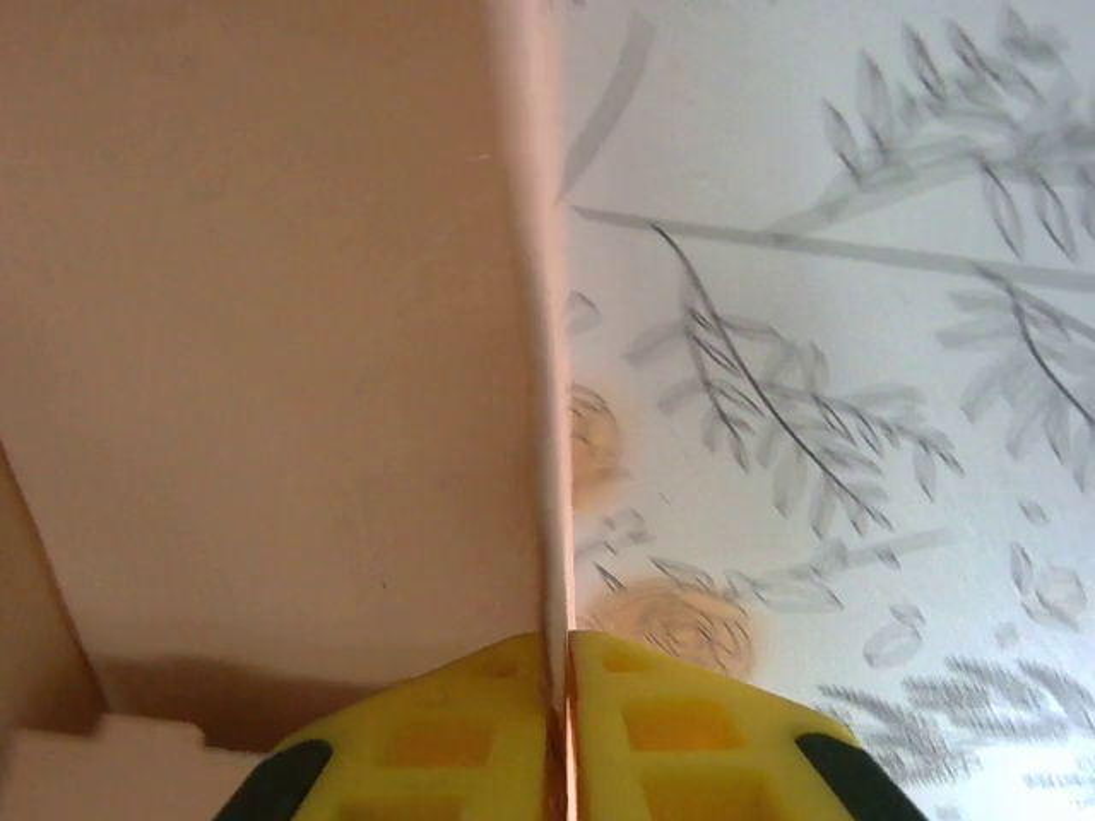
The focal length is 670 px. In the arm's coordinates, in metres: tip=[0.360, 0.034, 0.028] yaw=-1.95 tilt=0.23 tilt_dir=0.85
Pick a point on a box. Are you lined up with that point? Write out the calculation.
Box: at (255, 308)
Where the gripper would land: (580, 595)
Error right in the image ≈ -0.046 m
Error up in the image ≈ 0.047 m
Image right, in the arm's axes = (cos(yaw), sin(yaw)) = (cos(-1.95), sin(-1.95)) = (-0.370, -0.929)
Image up, in the arm's axes = (-sin(yaw), cos(yaw)) = (0.929, -0.370)
Move = error right · image right + error up · image up = -0.046 · (-0.370, -0.929) + 0.047 · (0.929, -0.370) = (0.061, 0.025) m
Goal = tip + move = (0.360, 0.034) + (0.061, 0.025) = (0.421, 0.059) m
Distance to move = √(0.061² + 0.025²) = 0.066 m
Lined up (within 0.02 m)? 0.066 ≥ 0.02, so no
